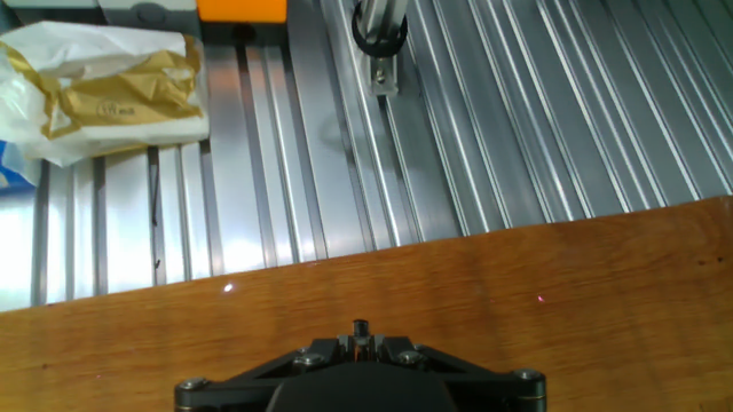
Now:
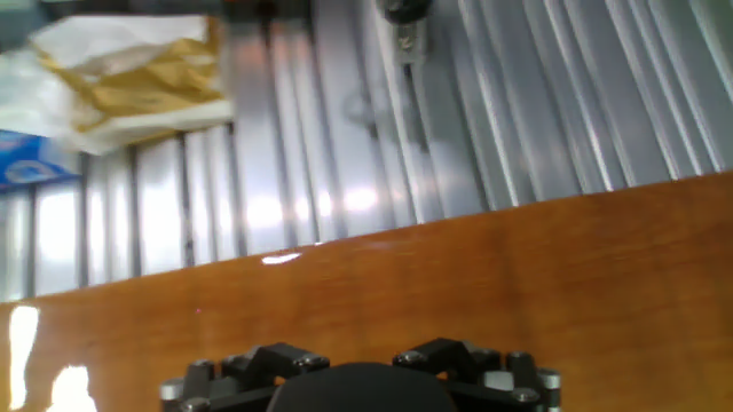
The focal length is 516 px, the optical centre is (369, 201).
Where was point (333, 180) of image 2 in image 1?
[312, 203]
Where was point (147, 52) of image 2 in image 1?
[124, 60]
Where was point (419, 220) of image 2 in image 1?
[397, 243]
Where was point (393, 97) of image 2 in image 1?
[369, 125]
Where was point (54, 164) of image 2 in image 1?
[13, 171]
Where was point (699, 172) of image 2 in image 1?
[647, 207]
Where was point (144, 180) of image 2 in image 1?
[110, 195]
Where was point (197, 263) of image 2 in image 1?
[168, 282]
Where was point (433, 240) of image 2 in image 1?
[411, 263]
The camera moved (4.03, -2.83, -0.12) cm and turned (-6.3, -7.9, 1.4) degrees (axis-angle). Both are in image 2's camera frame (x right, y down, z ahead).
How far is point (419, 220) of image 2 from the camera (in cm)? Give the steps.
In image 1: (397, 243)
Lens distortion: small
Corrected for the turn = (397, 243) rotated by (6.3, 7.9, -1.4) degrees = (470, 185)
Disparity in x = 470 - 419 = 51 px
Pixels from centre = 470 - 369 = 101 px
Depth = (focal length * move right - pixels from centre * move ahead) / disparity = (516 * 4.03 - 101 * (-0.12)) / 51 = (2079.48 - (-12.12)) / 51 = 2091.6 / 51 = 41.0 cm
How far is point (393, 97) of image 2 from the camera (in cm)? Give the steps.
In image 1: (369, 125)
Lens distortion: small
Corrected for the turn = (369, 125) rotated by (6.3, 7.9, -1.4) degrees = (439, 64)
Disparity in x = 439 - 393 = 46 px
Pixels from centre = 439 - 369 = 70 px
Depth = (focal length * move right - pixels from centre * move ahead) / disparity = (516 * 4.03 - 70 * (-0.12)) / 46 = (2079.48 - (-8.4)) / 46 = 2087.88 / 46 = 45.4 cm
